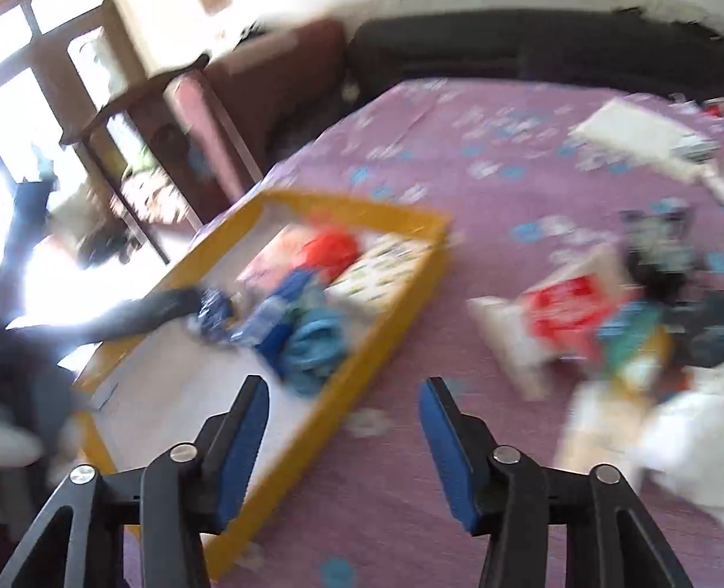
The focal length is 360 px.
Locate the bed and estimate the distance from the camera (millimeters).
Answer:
(437, 168), 398 millimeters

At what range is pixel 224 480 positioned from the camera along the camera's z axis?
0.068 m

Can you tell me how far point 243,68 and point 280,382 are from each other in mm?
1398

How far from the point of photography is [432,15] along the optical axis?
123.8cm

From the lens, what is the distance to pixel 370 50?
1.410 meters

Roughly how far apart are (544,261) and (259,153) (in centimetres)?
135.8

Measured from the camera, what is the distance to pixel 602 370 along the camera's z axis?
15.3cm

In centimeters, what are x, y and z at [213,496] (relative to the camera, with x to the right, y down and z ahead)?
(-3.1, 4.3, 6.3)

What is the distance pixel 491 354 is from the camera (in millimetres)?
230

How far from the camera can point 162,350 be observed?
0.301 m

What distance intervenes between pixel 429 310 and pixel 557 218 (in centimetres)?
16.0

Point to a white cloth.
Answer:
[717, 441]

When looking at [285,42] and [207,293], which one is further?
[285,42]

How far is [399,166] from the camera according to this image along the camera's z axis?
0.425 m

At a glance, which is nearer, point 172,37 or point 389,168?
point 389,168

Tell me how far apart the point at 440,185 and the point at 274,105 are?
1281mm

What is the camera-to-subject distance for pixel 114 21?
188.2 centimetres

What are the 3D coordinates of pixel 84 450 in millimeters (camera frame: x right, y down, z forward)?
(-215, 124, 198)

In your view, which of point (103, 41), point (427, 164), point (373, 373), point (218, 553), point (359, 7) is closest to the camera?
point (218, 553)
